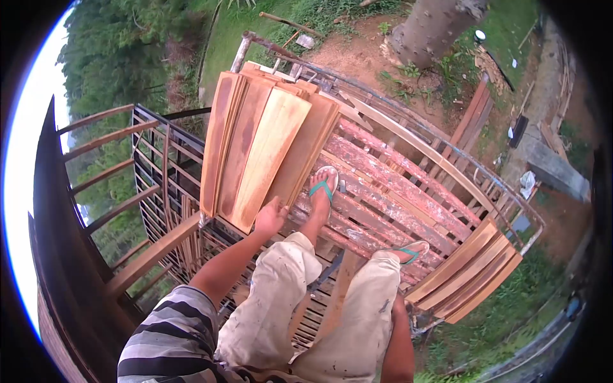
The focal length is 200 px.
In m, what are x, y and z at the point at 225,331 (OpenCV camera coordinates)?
(-0.185, 0.317, 0.341)

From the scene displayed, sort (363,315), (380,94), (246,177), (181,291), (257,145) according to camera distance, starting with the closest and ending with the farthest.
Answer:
1. (181,291)
2. (363,315)
3. (257,145)
4. (246,177)
5. (380,94)

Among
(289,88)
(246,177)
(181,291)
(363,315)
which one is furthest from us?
(246,177)

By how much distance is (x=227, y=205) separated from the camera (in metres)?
0.75

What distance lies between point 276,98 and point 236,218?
48.5 cm

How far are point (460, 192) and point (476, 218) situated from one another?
5.821 feet

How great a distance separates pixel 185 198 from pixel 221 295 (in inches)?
114.30

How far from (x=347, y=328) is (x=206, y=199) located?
67.8 centimetres

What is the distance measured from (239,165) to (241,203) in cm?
15.1

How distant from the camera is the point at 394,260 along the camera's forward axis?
0.67 metres

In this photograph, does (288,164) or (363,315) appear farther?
(288,164)

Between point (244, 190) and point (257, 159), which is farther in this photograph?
point (244, 190)

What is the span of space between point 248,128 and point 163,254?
1.23 meters

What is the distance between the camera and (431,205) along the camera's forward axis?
0.64m

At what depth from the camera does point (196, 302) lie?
210 mm

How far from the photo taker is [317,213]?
72.6 cm

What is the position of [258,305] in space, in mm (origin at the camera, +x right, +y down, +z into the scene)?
(-107, 250, 380)

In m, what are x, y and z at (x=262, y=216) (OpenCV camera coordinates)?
(-0.124, 0.066, 0.552)

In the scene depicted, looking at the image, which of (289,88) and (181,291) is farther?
(289,88)

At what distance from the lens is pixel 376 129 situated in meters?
2.08

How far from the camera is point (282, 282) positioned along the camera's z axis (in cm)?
42.1

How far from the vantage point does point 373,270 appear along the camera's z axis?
0.64 m

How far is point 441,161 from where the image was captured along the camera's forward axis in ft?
5.17
